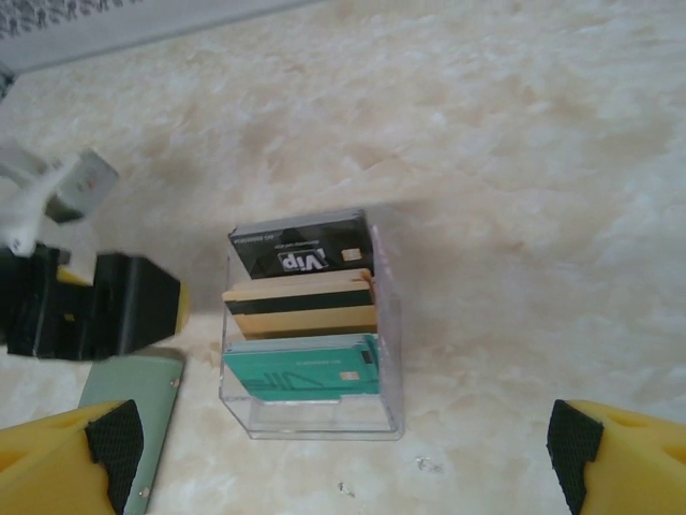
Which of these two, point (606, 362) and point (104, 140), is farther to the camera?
point (104, 140)

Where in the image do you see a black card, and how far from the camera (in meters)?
(304, 253), 0.266 meters

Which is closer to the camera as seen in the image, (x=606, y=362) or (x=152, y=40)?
(x=606, y=362)

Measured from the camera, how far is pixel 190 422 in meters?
0.304

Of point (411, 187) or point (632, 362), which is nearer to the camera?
point (632, 362)

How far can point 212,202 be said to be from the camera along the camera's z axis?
0.401 m

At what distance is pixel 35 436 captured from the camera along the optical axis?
0.073 meters

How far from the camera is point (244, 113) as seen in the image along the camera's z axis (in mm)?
448

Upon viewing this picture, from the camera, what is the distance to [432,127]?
362 mm

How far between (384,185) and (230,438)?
224 mm

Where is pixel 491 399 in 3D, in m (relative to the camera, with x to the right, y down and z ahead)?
(0.089, 0.082, 0.252)

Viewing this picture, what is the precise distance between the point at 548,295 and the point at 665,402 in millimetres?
82

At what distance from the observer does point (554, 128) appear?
12.79 inches

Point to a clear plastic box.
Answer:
(388, 323)

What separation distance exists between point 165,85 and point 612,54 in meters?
0.480

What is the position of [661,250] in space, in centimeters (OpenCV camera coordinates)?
(19.9, -0.7, 26.1)

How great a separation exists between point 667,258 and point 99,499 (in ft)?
1.012

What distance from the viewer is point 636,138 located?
0.985ft

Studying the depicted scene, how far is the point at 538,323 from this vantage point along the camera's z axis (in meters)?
0.263
